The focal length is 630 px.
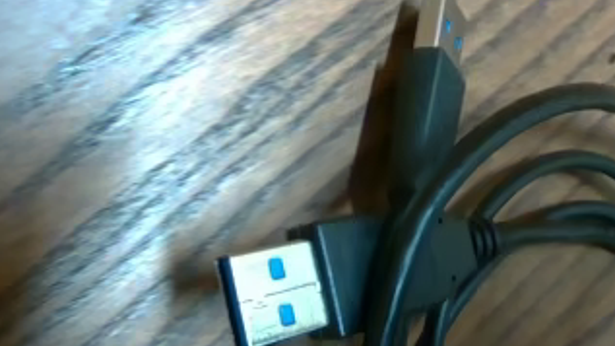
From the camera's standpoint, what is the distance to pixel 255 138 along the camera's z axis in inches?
4.18

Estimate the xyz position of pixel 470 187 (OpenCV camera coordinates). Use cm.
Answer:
(3.3, 0.3, 12.5)

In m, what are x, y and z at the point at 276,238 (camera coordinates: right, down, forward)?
(-0.005, 0.011, 0.108)

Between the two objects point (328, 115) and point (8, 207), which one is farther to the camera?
point (328, 115)

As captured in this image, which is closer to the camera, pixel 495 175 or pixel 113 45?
pixel 113 45

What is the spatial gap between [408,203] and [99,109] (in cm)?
4.8

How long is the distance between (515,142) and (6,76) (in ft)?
0.307

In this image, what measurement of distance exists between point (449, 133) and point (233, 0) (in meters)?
0.042

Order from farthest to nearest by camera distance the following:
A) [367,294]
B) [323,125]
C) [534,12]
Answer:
1. [534,12]
2. [323,125]
3. [367,294]

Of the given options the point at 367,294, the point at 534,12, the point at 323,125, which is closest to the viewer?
the point at 367,294

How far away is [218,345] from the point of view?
0.103 metres

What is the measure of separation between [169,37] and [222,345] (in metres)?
0.049

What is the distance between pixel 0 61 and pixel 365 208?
62mm

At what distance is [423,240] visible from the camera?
0.295 feet

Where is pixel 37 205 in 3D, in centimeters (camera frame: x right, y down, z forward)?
(-3.8, 0.5, 9.2)

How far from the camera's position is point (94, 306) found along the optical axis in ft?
0.312

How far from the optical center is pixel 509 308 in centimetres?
13.0

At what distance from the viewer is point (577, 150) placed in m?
0.133

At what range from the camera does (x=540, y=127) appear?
0.437 feet

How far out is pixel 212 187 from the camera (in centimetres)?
10.3

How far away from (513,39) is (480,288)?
0.169 feet

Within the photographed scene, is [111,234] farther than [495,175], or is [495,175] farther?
[495,175]

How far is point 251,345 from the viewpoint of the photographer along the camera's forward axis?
0.078 metres
